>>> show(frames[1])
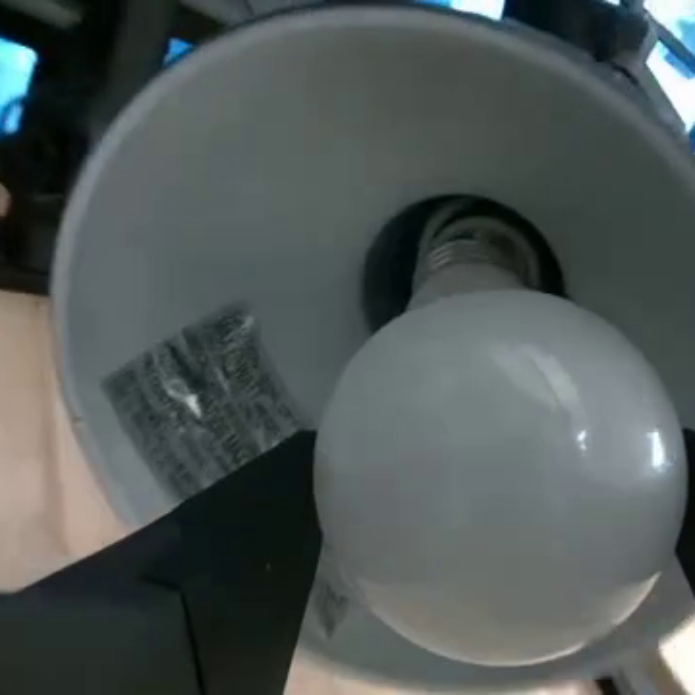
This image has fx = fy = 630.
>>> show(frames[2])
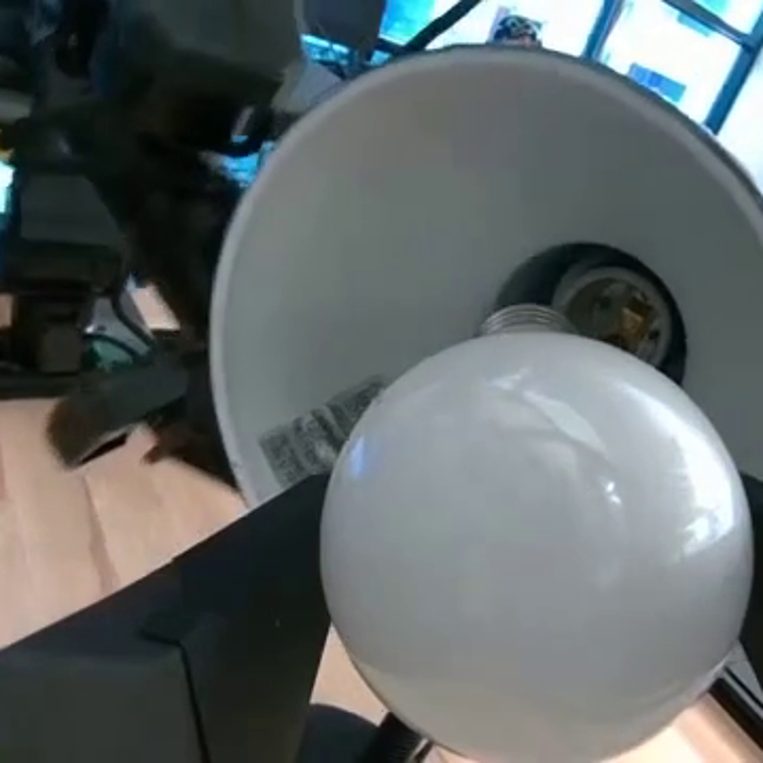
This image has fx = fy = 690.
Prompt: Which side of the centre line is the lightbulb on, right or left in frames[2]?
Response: right

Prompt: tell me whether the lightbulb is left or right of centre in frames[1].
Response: right

